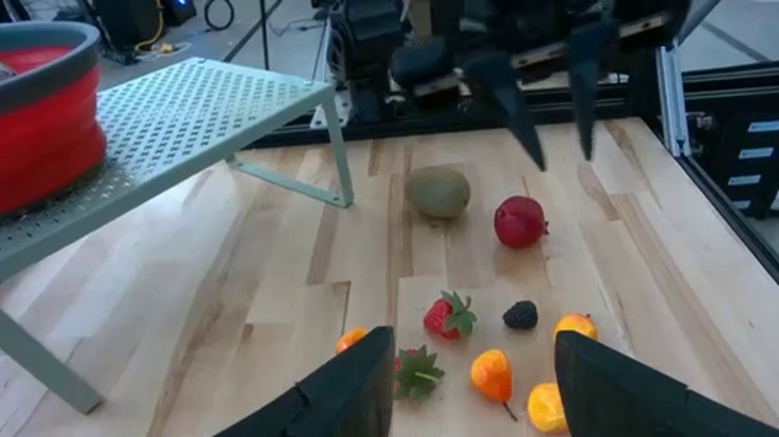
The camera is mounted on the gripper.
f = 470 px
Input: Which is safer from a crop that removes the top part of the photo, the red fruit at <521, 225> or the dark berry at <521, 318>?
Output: the dark berry
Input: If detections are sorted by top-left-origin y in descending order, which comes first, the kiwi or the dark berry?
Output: the dark berry
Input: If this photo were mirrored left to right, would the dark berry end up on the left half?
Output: yes
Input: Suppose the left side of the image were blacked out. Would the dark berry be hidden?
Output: no
